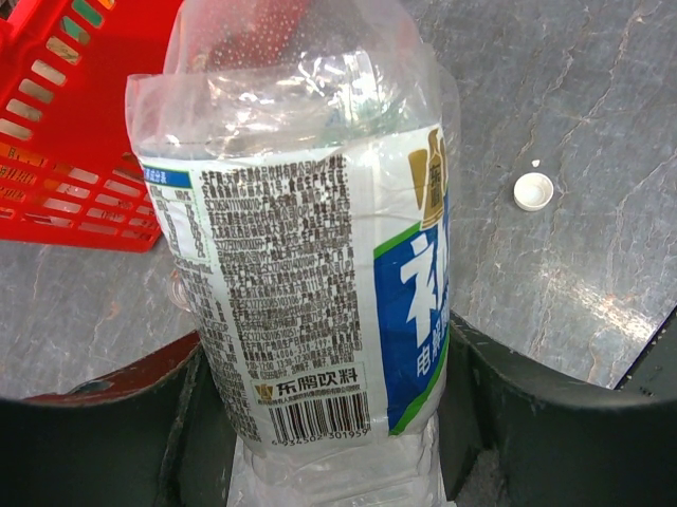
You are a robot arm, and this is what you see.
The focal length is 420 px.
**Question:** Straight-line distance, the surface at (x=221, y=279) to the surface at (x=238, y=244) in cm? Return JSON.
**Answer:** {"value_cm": 0.8}

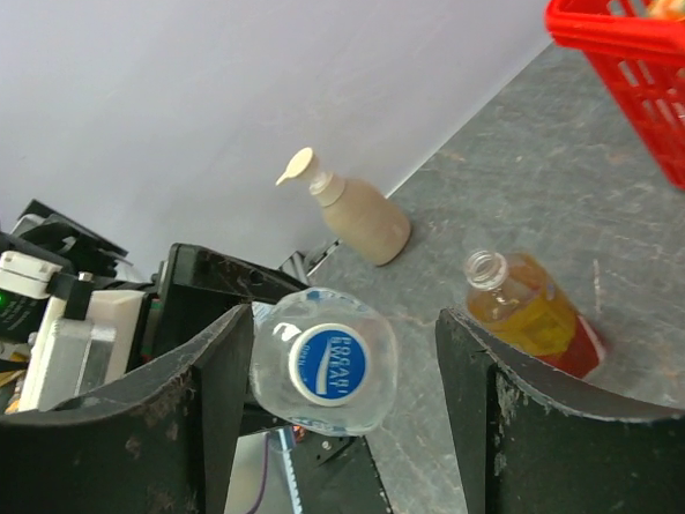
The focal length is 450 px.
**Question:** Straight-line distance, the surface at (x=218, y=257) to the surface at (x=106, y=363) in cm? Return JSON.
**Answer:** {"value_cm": 7.9}

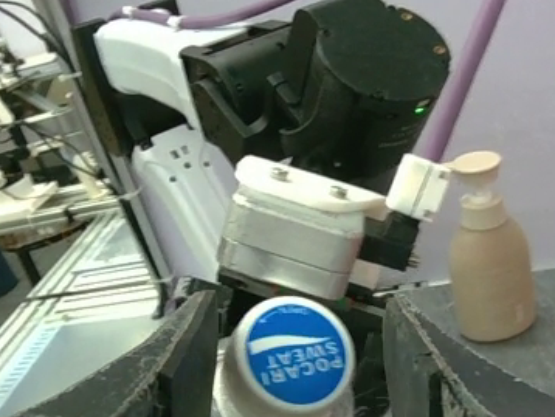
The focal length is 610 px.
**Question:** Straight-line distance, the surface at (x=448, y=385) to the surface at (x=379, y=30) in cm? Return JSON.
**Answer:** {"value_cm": 18.9}

